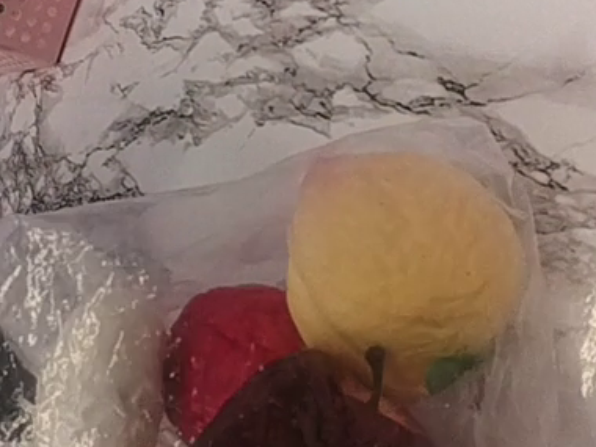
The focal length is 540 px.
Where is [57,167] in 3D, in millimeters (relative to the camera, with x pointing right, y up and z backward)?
(-190, 47, -398)

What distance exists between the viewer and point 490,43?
0.204m

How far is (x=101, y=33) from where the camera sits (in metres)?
0.394

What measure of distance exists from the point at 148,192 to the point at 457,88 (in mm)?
192

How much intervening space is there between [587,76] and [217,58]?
0.201 metres

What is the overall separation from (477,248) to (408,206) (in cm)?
2.3

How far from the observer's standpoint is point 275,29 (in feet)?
0.911

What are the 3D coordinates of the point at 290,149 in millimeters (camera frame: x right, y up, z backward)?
(-3, 35, -257)

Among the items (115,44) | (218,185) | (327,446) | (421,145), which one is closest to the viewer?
(327,446)

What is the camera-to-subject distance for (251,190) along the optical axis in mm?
267

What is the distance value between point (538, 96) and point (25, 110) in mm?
444

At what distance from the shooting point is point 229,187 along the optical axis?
276 millimetres

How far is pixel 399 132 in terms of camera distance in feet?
0.732

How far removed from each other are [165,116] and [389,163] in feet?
0.662

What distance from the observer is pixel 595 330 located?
0.164 m

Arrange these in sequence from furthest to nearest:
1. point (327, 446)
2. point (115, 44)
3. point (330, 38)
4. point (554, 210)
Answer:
point (115, 44) → point (330, 38) → point (554, 210) → point (327, 446)

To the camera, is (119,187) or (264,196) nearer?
(264,196)

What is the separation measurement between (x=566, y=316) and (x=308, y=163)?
132mm

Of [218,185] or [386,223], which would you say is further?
[218,185]

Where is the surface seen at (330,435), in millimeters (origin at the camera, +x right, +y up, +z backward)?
(9, -56, -136)

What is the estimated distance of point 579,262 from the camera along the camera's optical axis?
6.74 inches

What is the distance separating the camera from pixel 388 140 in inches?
8.88

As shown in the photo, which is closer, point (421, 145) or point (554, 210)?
point (554, 210)
